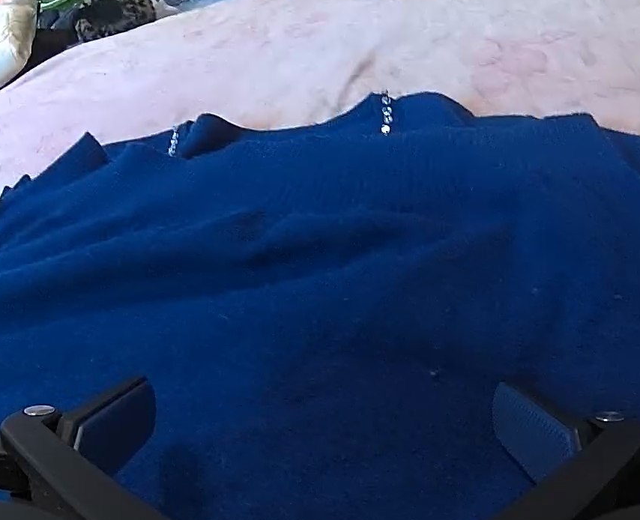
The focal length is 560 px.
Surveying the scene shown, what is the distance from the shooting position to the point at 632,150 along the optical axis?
21.2 centimetres

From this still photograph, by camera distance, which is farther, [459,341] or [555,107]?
[555,107]

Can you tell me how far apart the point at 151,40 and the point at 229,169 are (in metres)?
0.52

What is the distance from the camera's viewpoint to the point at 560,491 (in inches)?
2.68

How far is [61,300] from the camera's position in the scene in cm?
21.4

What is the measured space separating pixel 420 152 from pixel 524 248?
7.1 centimetres

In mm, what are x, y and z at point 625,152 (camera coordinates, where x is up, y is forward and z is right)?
(46, 213, 132)

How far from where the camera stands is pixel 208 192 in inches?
10.15

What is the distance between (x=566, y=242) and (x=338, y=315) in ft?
0.26

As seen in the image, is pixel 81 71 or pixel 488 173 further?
pixel 81 71

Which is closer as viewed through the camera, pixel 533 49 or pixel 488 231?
pixel 488 231

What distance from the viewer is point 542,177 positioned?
0.653 feet

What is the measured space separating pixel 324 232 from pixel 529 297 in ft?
0.24

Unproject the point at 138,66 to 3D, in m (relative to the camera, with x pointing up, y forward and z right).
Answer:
(0.224, 0.597, -0.211)

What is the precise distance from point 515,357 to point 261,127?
0.866 feet

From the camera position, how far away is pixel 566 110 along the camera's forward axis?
0.27 m

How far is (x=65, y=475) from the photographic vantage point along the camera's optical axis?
2.77 inches

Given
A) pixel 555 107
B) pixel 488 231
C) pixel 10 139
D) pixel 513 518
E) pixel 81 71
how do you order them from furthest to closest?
pixel 81 71 > pixel 10 139 > pixel 555 107 > pixel 488 231 > pixel 513 518

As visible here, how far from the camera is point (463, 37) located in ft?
1.26

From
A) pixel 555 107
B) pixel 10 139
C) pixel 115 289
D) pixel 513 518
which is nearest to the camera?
pixel 513 518

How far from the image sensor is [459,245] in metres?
0.18

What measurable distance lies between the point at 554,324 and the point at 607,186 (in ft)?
0.23

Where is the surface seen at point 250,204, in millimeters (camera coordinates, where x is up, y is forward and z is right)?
(24, 235, -29)
